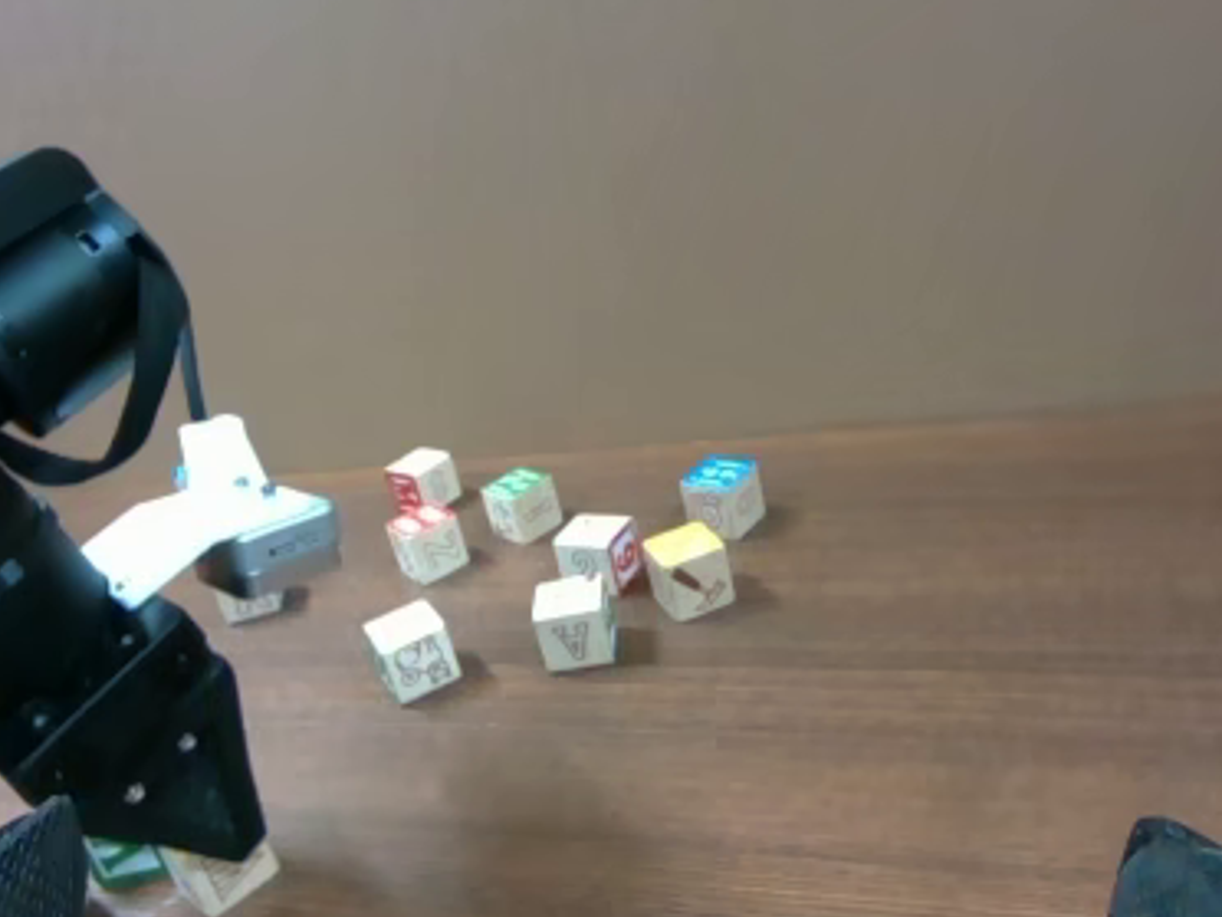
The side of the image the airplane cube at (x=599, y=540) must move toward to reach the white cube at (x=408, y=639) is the left.
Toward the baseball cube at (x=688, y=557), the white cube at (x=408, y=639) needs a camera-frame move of 121 mm to the right, 34 mm up and 17 mm forward.
